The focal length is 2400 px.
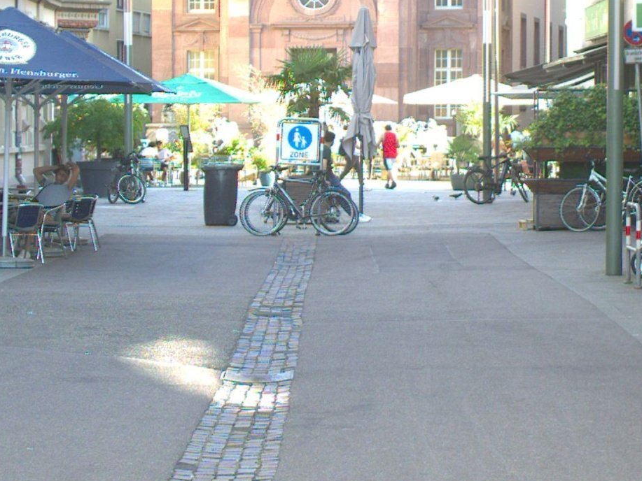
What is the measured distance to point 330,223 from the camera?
36878 mm

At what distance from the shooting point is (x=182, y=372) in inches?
656

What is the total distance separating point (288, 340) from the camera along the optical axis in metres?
19.3

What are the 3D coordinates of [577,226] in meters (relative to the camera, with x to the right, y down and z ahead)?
(4.00, -0.22, 37.52)

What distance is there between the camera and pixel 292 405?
15.2m

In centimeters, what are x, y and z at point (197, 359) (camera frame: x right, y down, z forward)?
(-91, 87, 1751)

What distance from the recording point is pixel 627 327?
19.7 metres

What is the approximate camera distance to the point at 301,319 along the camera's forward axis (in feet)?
69.2

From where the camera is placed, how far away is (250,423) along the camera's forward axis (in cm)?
1394

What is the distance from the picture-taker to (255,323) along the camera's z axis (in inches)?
813

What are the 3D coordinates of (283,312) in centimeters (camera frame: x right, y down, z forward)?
(-33, 65, 2165)

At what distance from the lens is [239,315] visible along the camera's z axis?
69.3 ft
